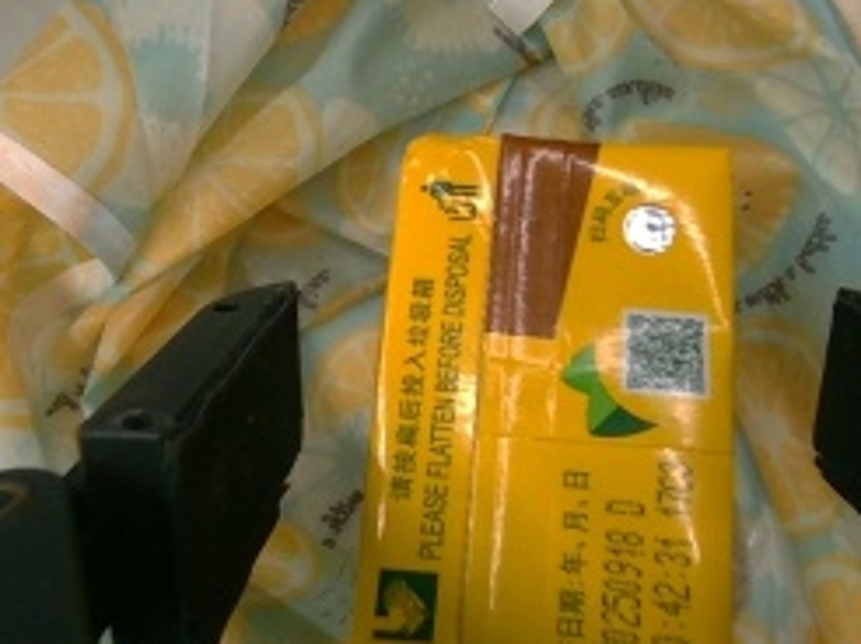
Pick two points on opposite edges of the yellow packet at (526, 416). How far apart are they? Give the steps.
Physical size ≈ 3.9 cm
Edge pixels: (378, 411), (732, 425)
Size in the image = √((732 − 378)² + (425 − 411)²) = 354 px
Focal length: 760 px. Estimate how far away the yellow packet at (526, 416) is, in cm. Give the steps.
Depth = focal length × physical size / size in the image = 760 × 3.9 / 354 = 8.4 cm
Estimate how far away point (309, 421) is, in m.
0.18
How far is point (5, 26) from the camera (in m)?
0.19
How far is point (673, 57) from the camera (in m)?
0.18
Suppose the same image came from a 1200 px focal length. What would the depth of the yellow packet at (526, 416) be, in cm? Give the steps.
Depth = focal length × physical size / size in the image = 1200 × 3.9 / 354 = 13.2 cm
